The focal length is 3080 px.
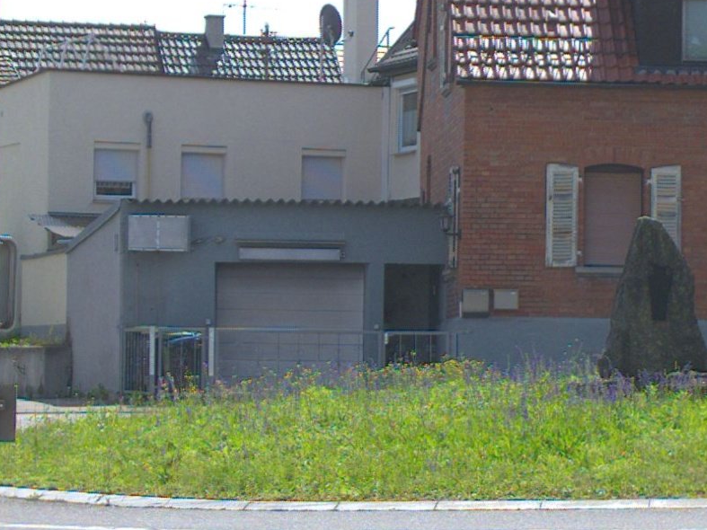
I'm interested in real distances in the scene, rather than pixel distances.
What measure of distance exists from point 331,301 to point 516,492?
1021 inches

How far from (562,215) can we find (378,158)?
1426cm

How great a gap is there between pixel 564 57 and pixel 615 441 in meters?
22.2

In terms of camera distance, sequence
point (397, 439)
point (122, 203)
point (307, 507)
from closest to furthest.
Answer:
point (307, 507) → point (397, 439) → point (122, 203)

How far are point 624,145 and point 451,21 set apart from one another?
7482mm

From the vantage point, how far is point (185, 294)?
4790 centimetres

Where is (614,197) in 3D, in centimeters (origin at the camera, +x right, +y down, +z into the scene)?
(389, -101, 4602)

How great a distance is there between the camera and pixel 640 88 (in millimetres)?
45885

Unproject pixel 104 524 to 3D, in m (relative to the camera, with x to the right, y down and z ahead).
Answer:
(-1.73, 1.79, 21.37)

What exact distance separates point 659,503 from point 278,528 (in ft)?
9.58

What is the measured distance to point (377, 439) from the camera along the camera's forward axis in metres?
25.4

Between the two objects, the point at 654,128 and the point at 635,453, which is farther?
the point at 654,128

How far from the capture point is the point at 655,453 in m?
24.1

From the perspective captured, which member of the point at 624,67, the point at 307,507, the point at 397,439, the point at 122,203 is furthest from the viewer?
the point at 122,203

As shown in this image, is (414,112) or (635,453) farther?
(414,112)

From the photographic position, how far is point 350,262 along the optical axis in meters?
48.3

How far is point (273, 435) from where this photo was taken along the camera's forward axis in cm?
2632

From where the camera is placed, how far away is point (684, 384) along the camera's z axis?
27.5 meters

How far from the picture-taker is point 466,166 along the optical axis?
49.6 m

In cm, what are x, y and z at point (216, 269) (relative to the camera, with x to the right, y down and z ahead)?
(-214, 8, 4793)

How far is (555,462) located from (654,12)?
23695mm

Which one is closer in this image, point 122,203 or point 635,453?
point 635,453

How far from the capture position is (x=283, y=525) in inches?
821
